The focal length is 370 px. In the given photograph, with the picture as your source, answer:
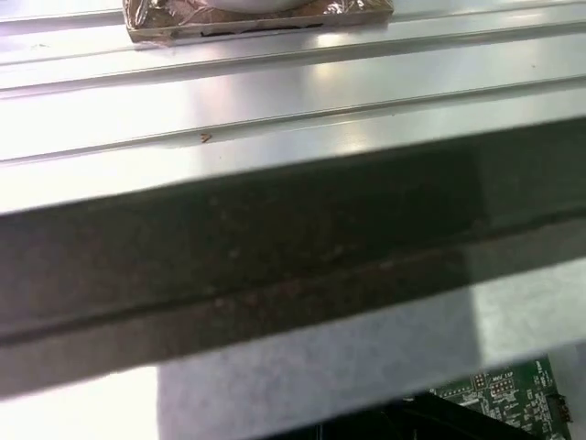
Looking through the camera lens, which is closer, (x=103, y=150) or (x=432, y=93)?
(x=103, y=150)

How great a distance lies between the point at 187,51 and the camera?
0.697 ft

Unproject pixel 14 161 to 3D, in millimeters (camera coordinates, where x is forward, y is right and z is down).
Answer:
(193, -149, -33)

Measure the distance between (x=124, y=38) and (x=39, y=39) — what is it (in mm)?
46

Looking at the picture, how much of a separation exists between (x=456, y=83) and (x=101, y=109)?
21.5cm

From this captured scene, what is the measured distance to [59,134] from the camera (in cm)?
19.7

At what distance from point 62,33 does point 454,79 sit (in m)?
0.237

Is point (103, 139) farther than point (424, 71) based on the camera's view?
No

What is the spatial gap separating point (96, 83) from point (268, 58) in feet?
0.328

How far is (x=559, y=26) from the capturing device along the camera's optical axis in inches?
9.59

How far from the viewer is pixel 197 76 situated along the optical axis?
21.2cm

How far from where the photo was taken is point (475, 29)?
0.238 metres

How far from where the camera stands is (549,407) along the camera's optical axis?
18.3 centimetres

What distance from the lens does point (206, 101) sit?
211mm

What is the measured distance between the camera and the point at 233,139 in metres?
0.211

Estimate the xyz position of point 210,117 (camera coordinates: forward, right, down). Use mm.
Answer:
(210, -47, -61)
